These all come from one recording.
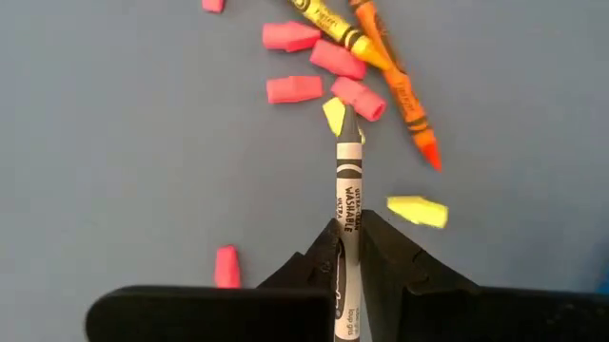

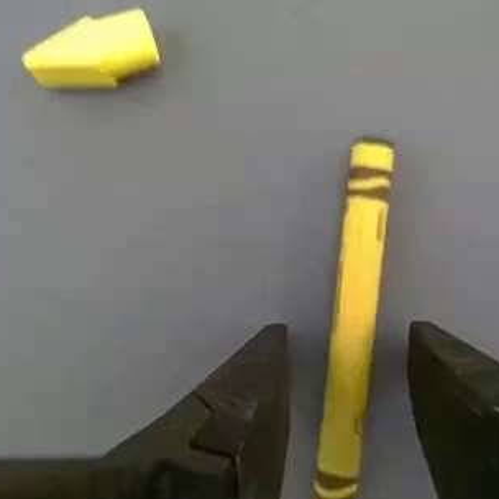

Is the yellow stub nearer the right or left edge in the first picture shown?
right

